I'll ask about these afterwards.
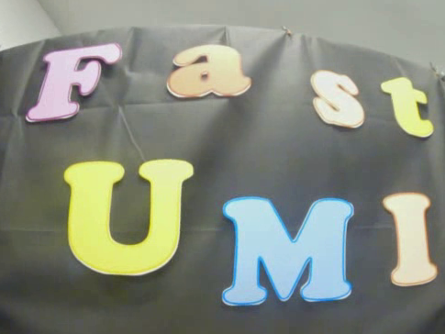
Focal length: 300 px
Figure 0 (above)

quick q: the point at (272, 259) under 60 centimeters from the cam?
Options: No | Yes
No
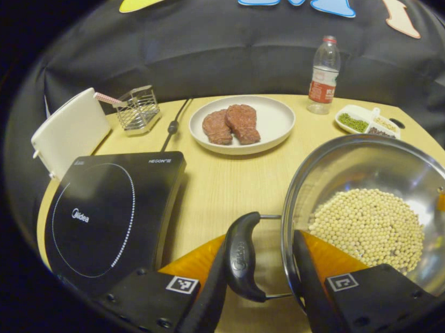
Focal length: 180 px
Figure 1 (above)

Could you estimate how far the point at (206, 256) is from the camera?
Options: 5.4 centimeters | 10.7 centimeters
10.7 centimeters
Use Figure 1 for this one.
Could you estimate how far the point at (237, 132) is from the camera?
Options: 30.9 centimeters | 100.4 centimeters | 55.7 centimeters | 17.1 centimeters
30.9 centimeters
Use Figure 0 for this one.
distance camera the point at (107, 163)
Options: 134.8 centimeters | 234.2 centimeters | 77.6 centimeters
77.6 centimeters
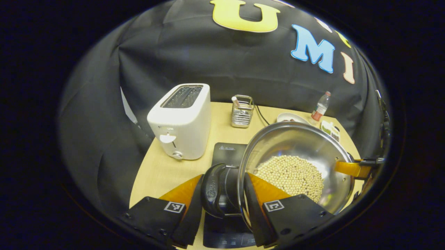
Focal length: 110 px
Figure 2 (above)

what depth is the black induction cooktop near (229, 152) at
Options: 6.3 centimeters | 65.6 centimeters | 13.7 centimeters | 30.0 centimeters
30.0 centimeters
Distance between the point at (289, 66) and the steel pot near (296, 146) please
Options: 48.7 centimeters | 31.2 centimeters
48.7 centimeters
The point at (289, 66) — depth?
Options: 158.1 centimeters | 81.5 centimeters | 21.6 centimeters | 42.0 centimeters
42.0 centimeters
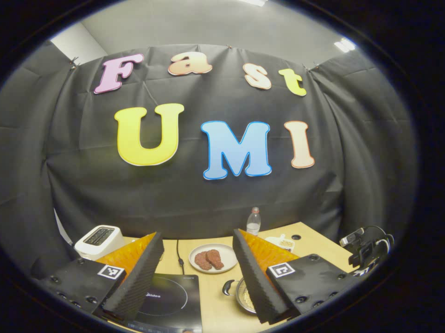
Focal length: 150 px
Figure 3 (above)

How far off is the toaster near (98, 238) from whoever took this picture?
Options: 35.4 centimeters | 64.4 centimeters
35.4 centimeters
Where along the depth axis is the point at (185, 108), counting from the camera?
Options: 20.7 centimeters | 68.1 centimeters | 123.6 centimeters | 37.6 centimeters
68.1 centimeters
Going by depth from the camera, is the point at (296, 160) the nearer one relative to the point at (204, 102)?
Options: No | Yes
No
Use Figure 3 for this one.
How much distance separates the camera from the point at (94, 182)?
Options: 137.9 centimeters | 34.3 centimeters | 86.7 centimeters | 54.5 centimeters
54.5 centimeters
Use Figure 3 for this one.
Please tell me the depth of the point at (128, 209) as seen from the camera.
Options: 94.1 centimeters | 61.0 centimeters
61.0 centimeters
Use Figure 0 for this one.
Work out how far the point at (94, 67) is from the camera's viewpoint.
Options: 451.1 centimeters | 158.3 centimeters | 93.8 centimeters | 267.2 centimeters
93.8 centimeters
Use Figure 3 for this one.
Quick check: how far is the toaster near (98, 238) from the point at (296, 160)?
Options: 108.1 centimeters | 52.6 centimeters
108.1 centimeters
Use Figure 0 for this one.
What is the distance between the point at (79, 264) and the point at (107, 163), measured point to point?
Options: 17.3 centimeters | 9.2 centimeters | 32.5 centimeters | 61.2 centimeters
32.5 centimeters
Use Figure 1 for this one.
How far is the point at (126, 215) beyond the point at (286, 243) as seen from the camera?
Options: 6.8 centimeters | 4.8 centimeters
6.8 centimeters
